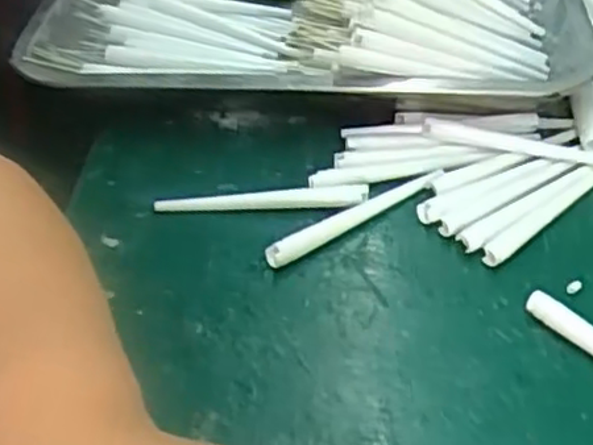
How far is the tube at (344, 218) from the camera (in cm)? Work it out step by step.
Edge pixels: (266, 261), (442, 173)
Real span: about 10.3 cm
Apparent span = sqrt((442 - 266)^2 + (261 - 173)^2) = 197 px
Focal length: about 800 px
Depth = focal length * real span / apparent span = 800 * 10.3 / 197 = 41.8 cm
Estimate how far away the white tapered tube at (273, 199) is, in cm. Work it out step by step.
Edge pixels: (153, 203), (367, 196)
Real span: about 11.4 cm
Apparent span = sqrt((367 - 153)^2 + (203 - 196)^2) = 214 px
Depth = focal length * real span / apparent span = 800 * 11.4 / 214 = 42.6 cm
